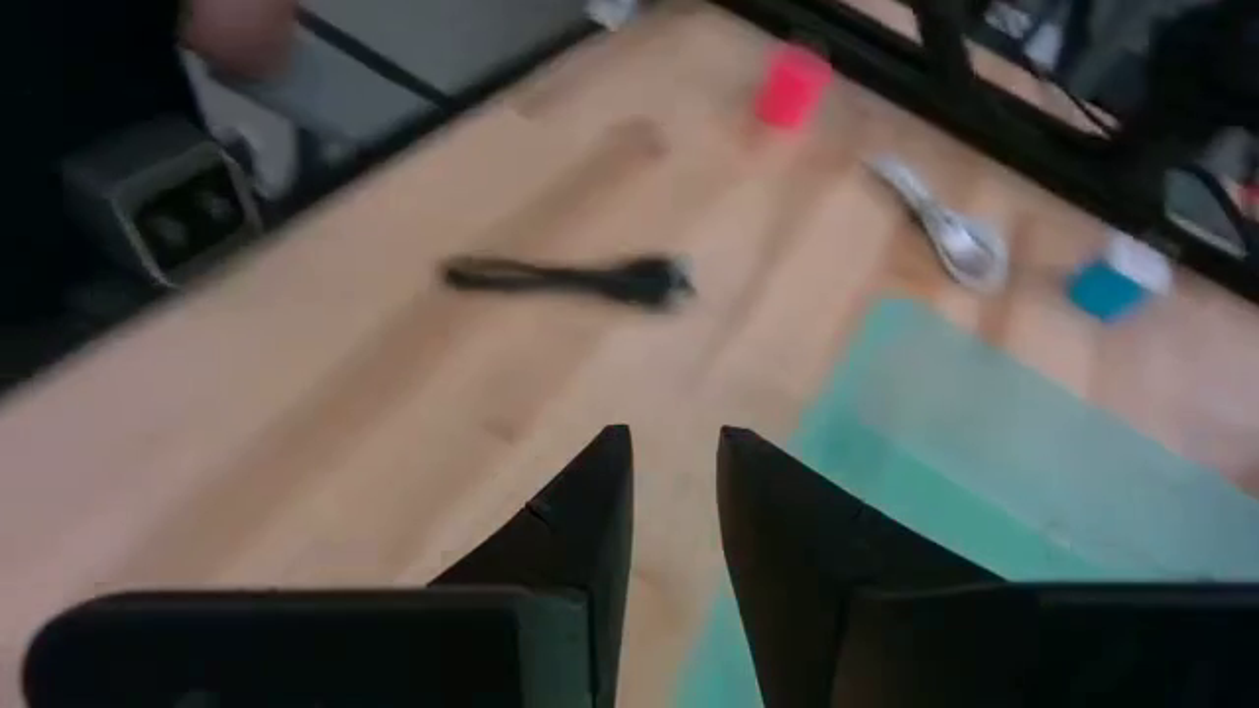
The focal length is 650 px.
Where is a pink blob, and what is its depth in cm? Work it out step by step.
Position in the image: (791, 87)
Endpoints: (765, 75), (817, 104)
Span in the image = √((817 − 765)² + (104 − 75)²) = 60 px
Physical span ≈ 3.8 cm
Distance = focal length × physical span / span in the image = 650 × 3.8 / 60 = 41.2 cm
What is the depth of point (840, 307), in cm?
34.1
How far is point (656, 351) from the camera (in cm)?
29.4
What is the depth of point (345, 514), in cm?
22.0
